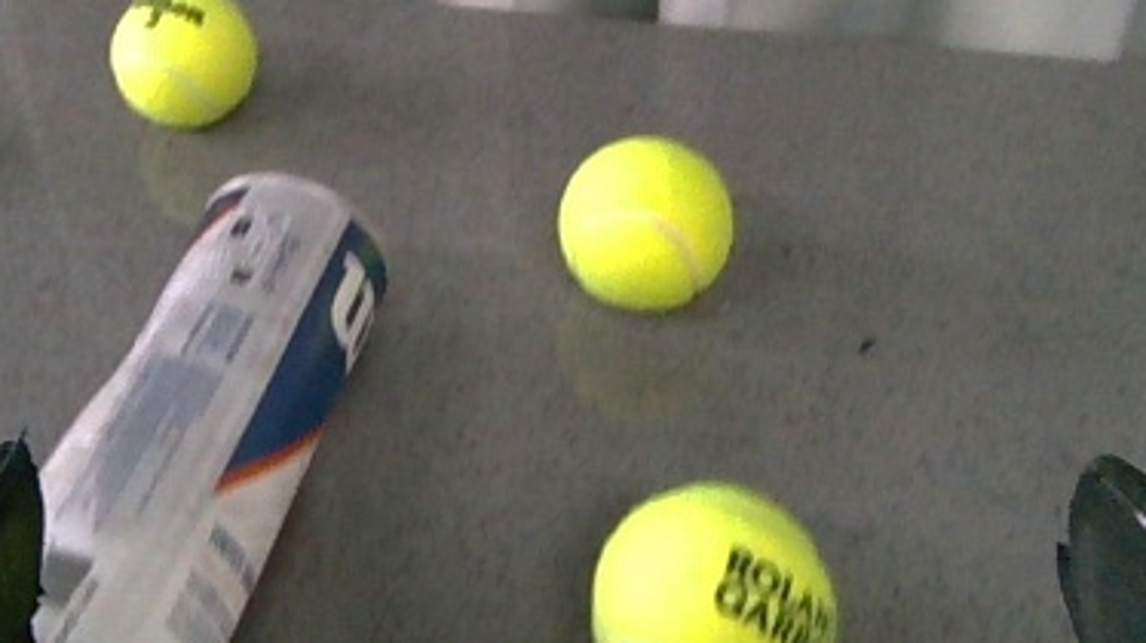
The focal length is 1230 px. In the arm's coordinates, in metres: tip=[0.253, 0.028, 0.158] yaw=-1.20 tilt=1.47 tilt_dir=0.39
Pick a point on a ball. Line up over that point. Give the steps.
Ball: at (712, 610)
Going straight down, the gripper lands: below the image
Offset right in the image ≈ 0.044 m
Offset up in the image ≈ 0.122 m
Image right, in the arm's axes = (cos(yaw), sin(yaw)) = (cos(-1.20), sin(-1.20)) = (0.362, -0.932)
Image up, in the arm's axes = (-sin(yaw), cos(yaw)) = (0.932, 0.362)
Move = offset right * image right + offset up * image up = 0.044 * (0.362, -0.932) + 0.122 * (0.932, 0.362) = (0.130, 0.003) m
Target = tip + move = (0.253, 0.028) + (0.130, 0.003) = (0.383, 0.031) m
Length of the move = sqrt(0.130^2 + 0.003^2) = 0.130 m
Lined up to begin with (within 0.02 m)? 0.130 >= 0.02, so no
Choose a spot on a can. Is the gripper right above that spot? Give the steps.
Can: at (188, 473)
Going straight down, the gripper lands: below the image
Offset right in the image ≈ -0.098 m
Offset up in the image ≈ 0.174 m
Image right, in the arm's axes = (cos(yaw), sin(yaw)) = (cos(-1.20), sin(-1.20)) = (0.362, -0.932)
Image up, in the arm's axes = (-sin(yaw), cos(yaw)) = (0.932, 0.362)
Move = offset right * image right + offset up * image up = -0.098 * (0.362, -0.932) + 0.174 * (0.932, 0.362) = (0.127, 0.154) m
Target = tip + move = (0.253, 0.028) + (0.127, 0.154) = (0.380, 0.182) m
Length of the move = sqrt(0.127^2 + 0.154^2) = 0.200 m
Lined up (within 0.02 m)? 0.200 >= 0.02, so no
